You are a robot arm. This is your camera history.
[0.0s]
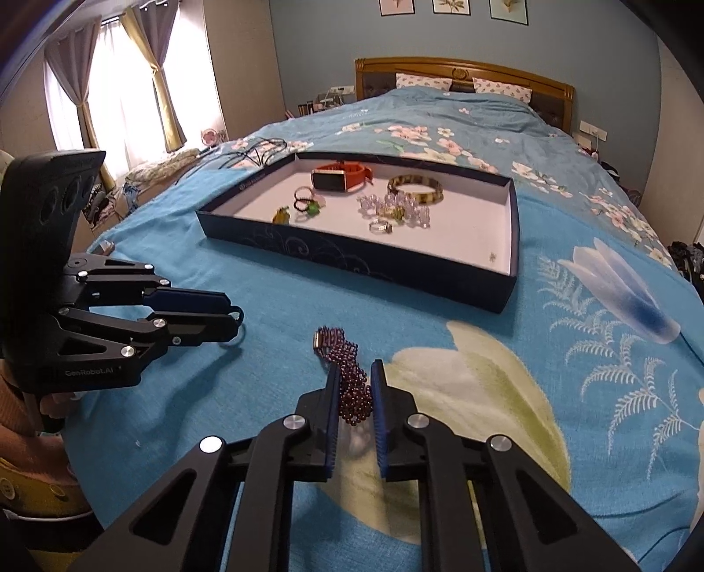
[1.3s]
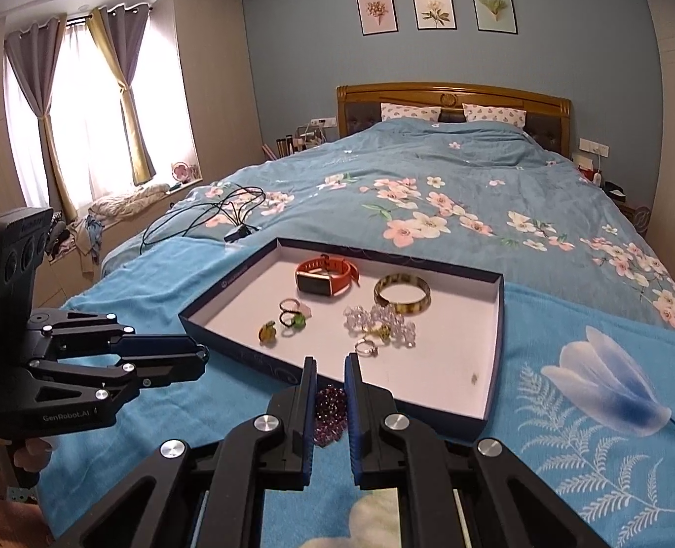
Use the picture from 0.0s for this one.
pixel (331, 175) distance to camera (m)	0.276
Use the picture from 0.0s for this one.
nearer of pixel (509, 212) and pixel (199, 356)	pixel (199, 356)
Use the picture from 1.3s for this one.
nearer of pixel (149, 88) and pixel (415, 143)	pixel (415, 143)
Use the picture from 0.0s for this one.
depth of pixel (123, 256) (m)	0.262
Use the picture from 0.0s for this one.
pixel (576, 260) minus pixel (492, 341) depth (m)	0.039
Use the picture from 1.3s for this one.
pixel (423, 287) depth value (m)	0.327
